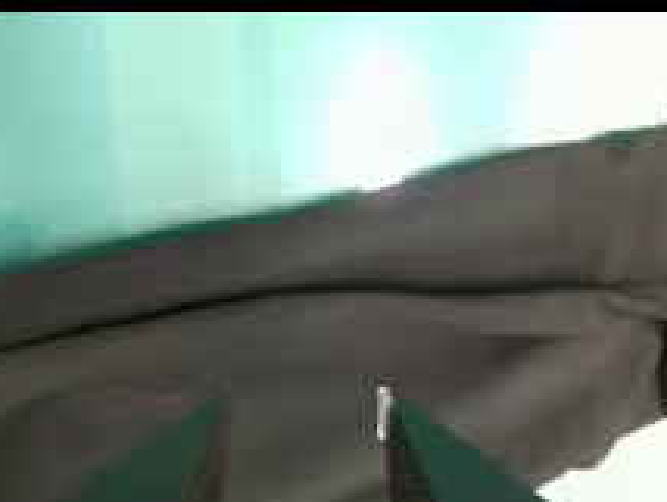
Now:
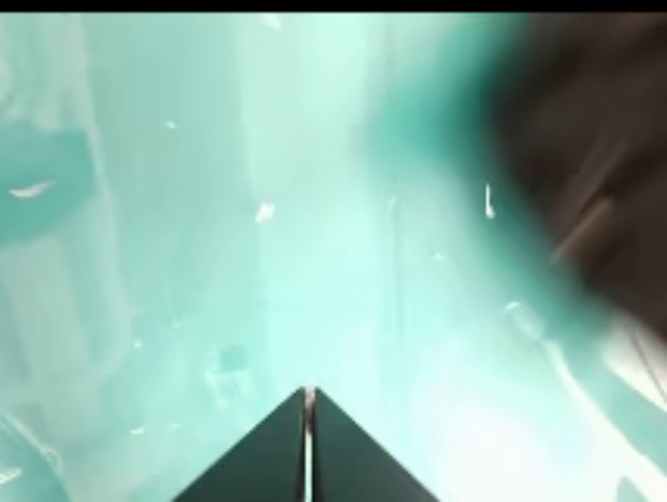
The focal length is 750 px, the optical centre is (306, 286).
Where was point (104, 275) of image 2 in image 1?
out of view
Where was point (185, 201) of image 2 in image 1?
out of view
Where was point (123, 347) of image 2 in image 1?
out of view
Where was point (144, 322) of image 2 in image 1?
out of view
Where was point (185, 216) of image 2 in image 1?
out of view
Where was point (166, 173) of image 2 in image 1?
out of view
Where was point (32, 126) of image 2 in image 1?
out of view
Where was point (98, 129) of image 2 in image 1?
out of view
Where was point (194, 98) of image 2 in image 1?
out of view
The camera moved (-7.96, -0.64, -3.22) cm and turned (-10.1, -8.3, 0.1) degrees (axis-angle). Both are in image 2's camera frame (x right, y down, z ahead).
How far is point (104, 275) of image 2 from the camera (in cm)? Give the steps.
Match in image 1: out of view, so can't triangulate
Depth by eye ≈ 25.9 cm
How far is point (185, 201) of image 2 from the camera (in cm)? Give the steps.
Match in image 1: out of view, so can't triangulate
Depth by eye ≈ 26.2 cm
